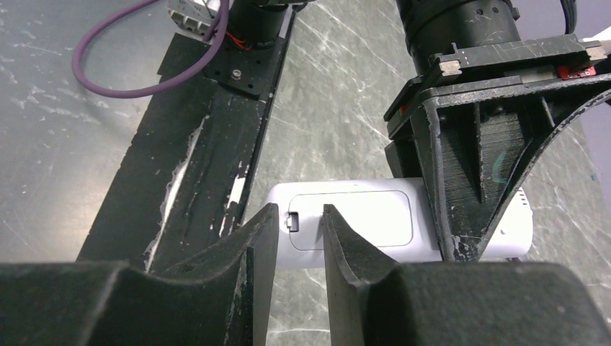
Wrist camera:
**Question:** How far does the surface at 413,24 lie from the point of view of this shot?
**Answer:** approx. 18.3cm

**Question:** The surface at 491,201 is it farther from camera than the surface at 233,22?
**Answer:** no

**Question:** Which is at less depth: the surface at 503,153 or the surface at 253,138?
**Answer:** the surface at 503,153

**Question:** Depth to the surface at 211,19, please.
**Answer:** approx. 36.6cm

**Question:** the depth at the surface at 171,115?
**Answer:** approx. 32.8cm

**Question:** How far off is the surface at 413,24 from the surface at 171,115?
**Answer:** approx. 25.5cm

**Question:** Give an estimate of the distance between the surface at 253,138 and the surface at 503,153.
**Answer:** approx. 26.6cm

